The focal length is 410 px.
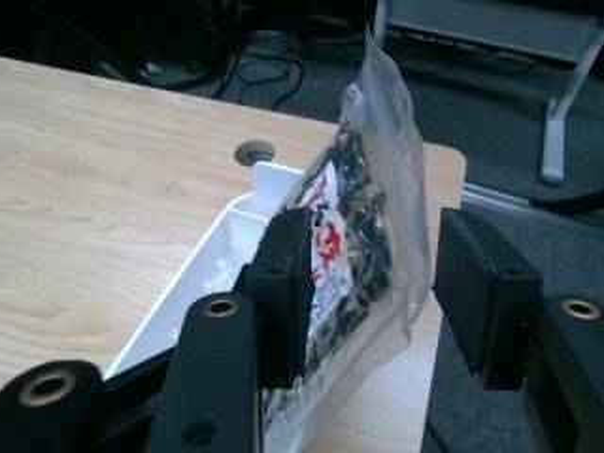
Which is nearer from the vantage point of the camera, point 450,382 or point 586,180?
point 450,382

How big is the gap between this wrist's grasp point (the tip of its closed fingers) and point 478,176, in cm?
132.4

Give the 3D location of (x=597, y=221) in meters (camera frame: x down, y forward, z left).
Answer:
(-0.014, 1.157, -0.893)

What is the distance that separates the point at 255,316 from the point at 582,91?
1.99 m

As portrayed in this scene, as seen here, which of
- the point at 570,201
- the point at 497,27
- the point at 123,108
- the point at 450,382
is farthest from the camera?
the point at 497,27

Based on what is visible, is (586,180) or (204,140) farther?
(586,180)

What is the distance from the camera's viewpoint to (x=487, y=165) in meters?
1.33

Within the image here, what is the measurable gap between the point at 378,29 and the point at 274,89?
1.495 feet

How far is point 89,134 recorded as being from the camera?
21.21 inches

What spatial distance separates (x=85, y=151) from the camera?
20.47 inches

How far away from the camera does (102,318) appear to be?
0.38 m

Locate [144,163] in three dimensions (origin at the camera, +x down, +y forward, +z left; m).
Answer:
(-0.075, 0.501, 0.184)

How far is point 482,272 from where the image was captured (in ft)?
0.24

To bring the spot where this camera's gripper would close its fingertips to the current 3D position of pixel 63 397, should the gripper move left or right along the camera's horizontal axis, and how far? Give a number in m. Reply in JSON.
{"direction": "left", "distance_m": 0.050}

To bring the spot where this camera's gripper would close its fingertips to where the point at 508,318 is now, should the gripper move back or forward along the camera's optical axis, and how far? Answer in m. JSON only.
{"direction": "back", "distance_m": 0.040}

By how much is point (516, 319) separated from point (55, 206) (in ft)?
1.63

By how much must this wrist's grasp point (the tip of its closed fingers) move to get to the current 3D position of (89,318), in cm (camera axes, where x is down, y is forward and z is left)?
(7.4, 26.7, 20.4)

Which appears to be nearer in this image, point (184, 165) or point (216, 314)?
point (216, 314)

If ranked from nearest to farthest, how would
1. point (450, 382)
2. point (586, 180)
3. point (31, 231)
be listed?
1. point (31, 231)
2. point (450, 382)
3. point (586, 180)

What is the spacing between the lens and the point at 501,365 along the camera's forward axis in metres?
0.07

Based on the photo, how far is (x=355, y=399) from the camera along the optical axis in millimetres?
325

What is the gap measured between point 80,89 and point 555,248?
1180 mm

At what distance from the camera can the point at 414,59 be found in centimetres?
175.5

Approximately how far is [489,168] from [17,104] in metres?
1.25

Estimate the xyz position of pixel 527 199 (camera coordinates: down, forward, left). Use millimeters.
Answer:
(-86, 1220, -705)

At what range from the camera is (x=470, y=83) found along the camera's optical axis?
1630 mm

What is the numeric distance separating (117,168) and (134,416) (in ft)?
1.58
